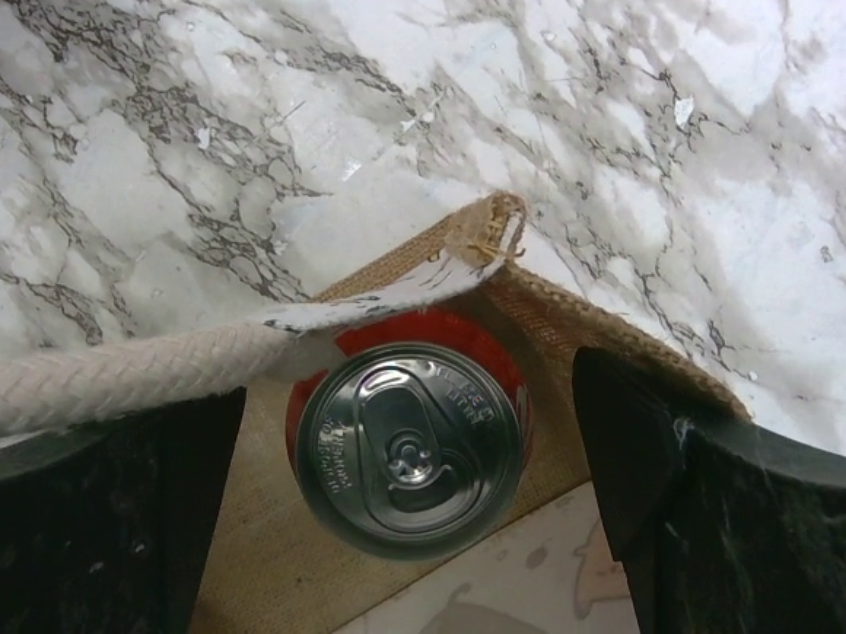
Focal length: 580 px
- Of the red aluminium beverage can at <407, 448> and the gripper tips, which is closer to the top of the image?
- the gripper tips
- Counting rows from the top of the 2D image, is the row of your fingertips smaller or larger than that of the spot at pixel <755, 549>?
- smaller
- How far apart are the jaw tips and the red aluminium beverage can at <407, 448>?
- ~2.5 centimetres
